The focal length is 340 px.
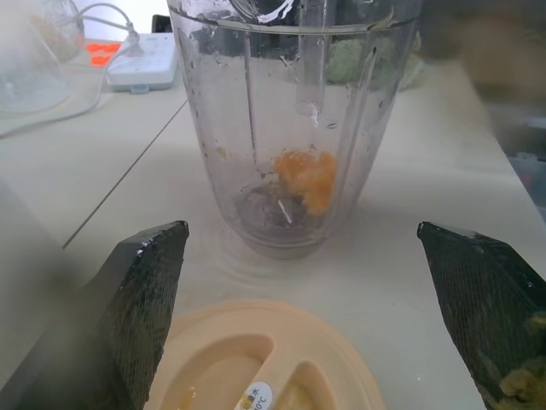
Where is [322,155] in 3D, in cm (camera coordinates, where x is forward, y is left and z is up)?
(18.0, -2.7, 2.7)

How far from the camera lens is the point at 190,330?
0.611 feet

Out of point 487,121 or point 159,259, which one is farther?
point 487,121

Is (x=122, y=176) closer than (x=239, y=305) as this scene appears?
No

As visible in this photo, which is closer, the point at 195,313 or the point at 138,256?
the point at 138,256

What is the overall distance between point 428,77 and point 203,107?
478mm

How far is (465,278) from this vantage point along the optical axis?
7.7cm

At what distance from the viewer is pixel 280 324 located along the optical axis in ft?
0.617

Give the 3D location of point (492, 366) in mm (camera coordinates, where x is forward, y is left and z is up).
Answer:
(68, -45, -33)

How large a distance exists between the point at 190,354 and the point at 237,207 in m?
0.088

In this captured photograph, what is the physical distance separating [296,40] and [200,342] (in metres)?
0.154

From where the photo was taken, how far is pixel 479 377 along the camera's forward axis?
0.072 metres

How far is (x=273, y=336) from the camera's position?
7.11 inches

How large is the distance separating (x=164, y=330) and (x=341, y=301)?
0.524 ft

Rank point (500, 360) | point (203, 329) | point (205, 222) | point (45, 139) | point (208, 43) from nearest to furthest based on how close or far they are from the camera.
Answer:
point (500, 360) < point (208, 43) < point (203, 329) < point (205, 222) < point (45, 139)

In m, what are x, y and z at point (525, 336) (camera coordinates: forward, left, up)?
(0.060, -0.046, -0.024)

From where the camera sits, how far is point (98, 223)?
27.4 centimetres

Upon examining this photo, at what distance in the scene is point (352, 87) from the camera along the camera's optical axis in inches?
5.92

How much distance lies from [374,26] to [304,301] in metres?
0.161

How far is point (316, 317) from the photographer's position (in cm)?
19.3

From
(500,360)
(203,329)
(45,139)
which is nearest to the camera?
(500,360)

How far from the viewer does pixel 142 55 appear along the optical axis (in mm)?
502

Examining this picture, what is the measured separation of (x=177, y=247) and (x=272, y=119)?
0.089m
